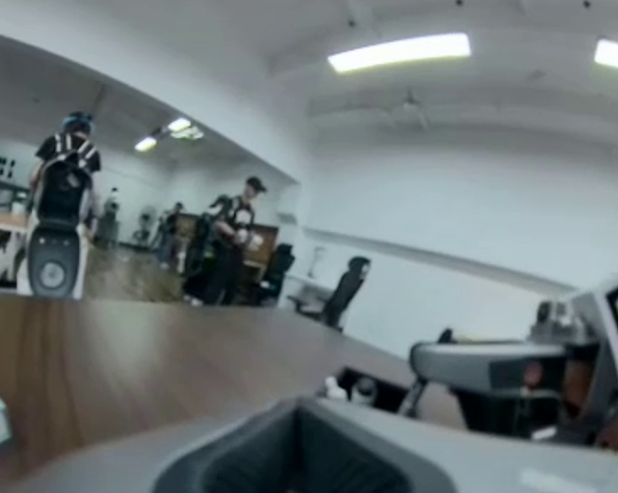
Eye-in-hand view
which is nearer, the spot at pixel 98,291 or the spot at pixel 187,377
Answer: The spot at pixel 187,377, I think.
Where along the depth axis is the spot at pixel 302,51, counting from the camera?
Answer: The spot at pixel 302,51 sits about 2.76 meters away.
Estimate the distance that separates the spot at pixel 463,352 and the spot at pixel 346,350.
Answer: 0.63 meters or so.
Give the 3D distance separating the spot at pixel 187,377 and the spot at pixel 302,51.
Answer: 3.57 meters or so.
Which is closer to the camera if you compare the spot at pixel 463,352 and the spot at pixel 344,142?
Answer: It looks like the spot at pixel 463,352 is nearer.
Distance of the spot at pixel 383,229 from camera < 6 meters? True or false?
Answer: true
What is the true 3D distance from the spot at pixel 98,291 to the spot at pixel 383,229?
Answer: I'd say 3.67 meters.
